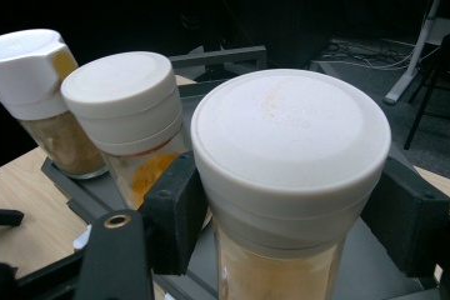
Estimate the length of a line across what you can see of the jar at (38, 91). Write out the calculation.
True span ~ 11.2 cm
Edge pixels: (22, 32), (61, 171)
Span in the image = sqrt((61 - 22)**2 + (171 - 32)**2) = 144 px
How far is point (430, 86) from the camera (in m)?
1.33
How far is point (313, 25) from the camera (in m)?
2.14
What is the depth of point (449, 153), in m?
1.47
